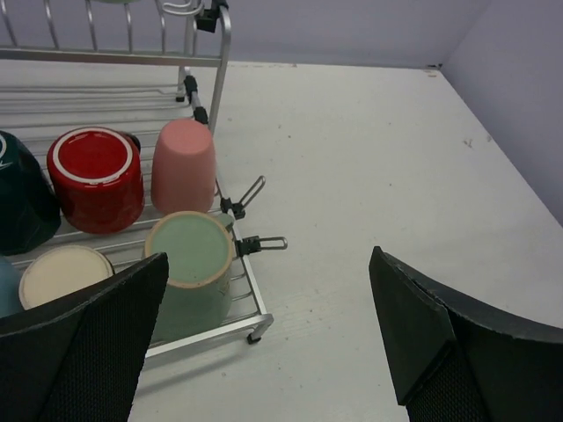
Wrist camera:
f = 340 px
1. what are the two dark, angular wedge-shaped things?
They're the gripper's fingers.
2. What is the distance between the camera and the pink cup seen at (x=183, y=165) in cm? Reply in plain English.
About 34.8 cm.
3. The red mug seen at (x=95, y=176) closer than 10 cm to the lens?
no
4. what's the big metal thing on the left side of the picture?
It's a wire rack with cups on it.
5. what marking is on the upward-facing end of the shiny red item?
a thin pale ring
